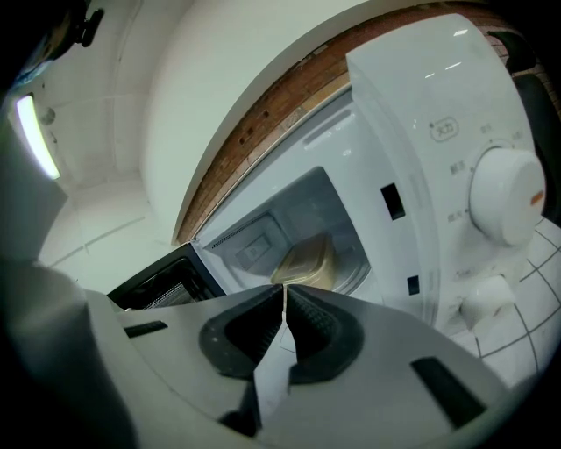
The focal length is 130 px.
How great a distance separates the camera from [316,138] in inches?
3.06

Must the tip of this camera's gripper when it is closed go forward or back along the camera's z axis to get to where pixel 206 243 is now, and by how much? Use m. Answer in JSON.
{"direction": "forward", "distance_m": 0.124}

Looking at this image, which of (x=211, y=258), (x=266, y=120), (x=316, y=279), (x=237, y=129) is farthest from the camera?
(x=237, y=129)

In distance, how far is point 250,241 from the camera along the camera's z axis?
38.3cm

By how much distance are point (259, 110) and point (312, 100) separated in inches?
9.99

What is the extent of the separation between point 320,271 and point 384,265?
11.1 cm

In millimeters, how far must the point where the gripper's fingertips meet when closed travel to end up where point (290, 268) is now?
134

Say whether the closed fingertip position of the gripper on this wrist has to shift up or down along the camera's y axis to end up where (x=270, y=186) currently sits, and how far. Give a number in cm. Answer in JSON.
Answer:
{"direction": "up", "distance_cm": 8.3}

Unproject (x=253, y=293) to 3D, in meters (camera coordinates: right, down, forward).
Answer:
(-0.020, 0.048, 0.082)

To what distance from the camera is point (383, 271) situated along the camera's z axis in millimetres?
90

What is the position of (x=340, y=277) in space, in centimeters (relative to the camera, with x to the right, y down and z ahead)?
(9.6, 9.3, 20.2)

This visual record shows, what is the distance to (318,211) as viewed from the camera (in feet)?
1.27

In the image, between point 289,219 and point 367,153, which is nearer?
point 367,153

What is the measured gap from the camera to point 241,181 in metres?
0.12

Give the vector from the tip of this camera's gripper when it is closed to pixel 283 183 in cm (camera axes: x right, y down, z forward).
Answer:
(0.7, -8.4, -0.3)

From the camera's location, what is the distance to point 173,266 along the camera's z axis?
8.39 inches

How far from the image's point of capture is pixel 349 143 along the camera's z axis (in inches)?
2.75

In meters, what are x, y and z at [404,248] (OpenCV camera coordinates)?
(0.088, 0.019, 0.075)

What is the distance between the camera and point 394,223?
7.4 centimetres

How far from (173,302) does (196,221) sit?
4.259ft

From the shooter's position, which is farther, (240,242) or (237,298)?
(240,242)

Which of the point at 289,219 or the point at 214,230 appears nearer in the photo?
the point at 214,230

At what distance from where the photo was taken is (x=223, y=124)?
0.50m

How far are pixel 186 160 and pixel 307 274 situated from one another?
3.191 feet

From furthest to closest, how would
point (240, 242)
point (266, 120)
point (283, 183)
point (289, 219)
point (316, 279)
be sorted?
1. point (266, 120)
2. point (289, 219)
3. point (240, 242)
4. point (316, 279)
5. point (283, 183)

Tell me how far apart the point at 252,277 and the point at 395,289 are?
0.32m

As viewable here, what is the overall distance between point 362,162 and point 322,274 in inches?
6.51
